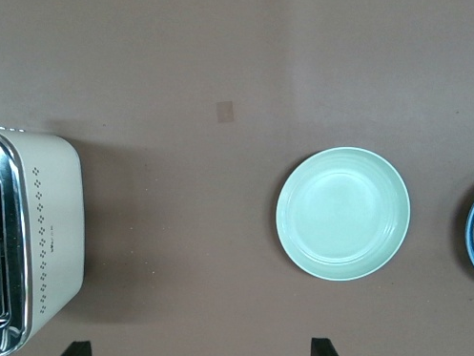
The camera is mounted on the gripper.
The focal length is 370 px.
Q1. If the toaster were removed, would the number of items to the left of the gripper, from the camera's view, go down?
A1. Yes.

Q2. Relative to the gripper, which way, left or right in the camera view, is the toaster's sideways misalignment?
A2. Left.

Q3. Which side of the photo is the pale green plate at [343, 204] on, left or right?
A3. Right.

